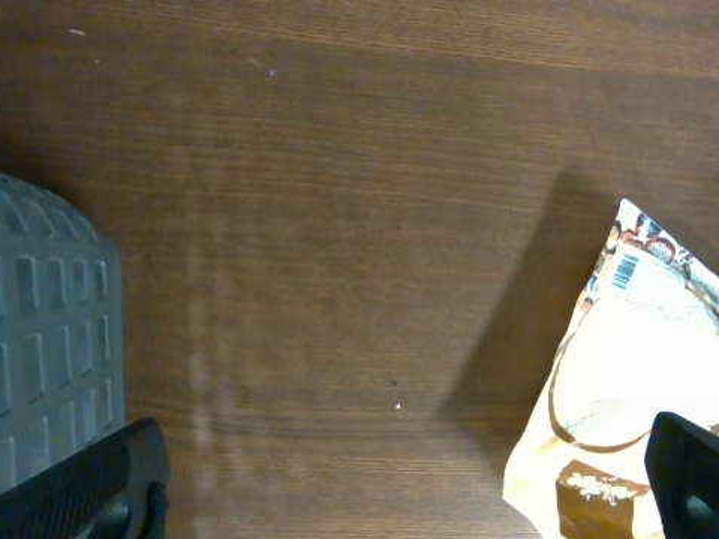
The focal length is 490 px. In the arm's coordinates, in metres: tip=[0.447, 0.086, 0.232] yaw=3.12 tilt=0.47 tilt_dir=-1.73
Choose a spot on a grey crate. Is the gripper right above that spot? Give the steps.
Grey crate: pixel (24, 262)
Where the gripper would land: (385, 321)
Offset right in the picture ≈ -0.163 m
Offset up in the picture ≈ 0.036 m
Picture right, in the arm's axes = (cos(yaw), sin(yaw)) = (cos(3.12), sin(3.12)) = (-1.000, 0.022)
Picture up, in the arm's axes = (-sin(yaw), cos(yaw)) = (-0.022, -1.000)
Move = offset right * picture right + offset up * picture up = -0.163 * (-1.000, 0.022) + 0.036 * (-0.022, -1.000) = (0.162, -0.040) m
Goal = tip + move = (0.447, 0.086) + (0.162, -0.040) = (0.609, 0.046) m
Length of the move = sqrt(0.162^2 + (-0.040)^2) = 0.167 m
Lined up (within 0.02 m)? 0.167 >= 0.02, so no
